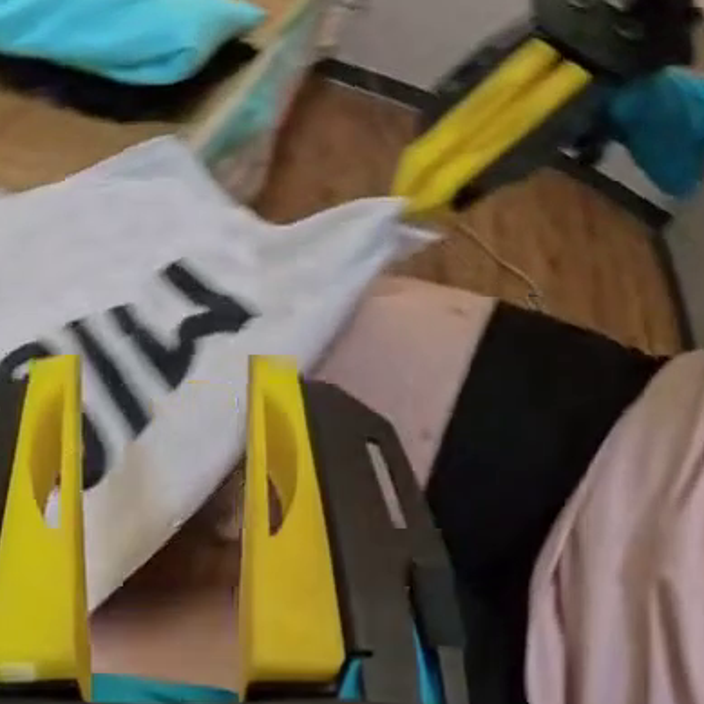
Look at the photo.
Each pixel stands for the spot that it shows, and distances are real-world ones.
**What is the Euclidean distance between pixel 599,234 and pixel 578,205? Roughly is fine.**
I'd say 139 millimetres.

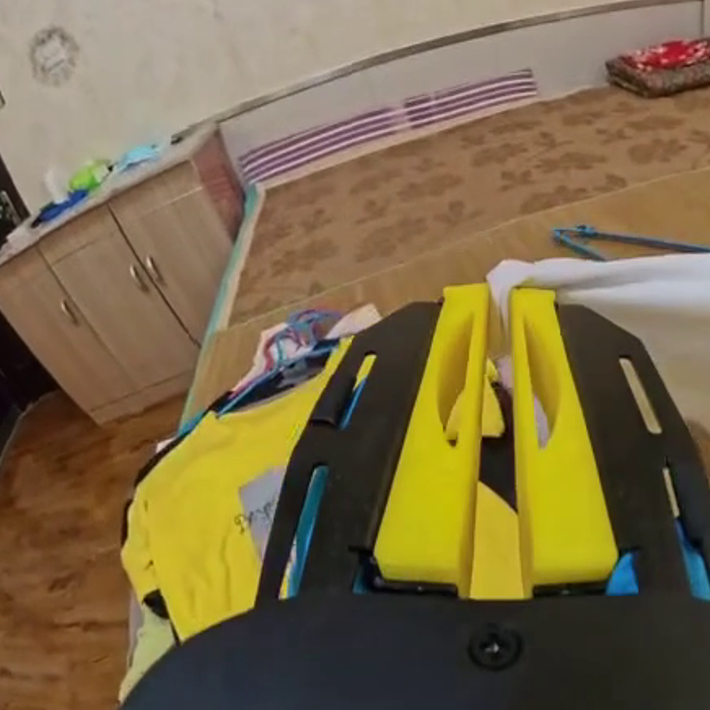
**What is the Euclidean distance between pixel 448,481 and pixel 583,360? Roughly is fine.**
I'd say 40 millimetres.

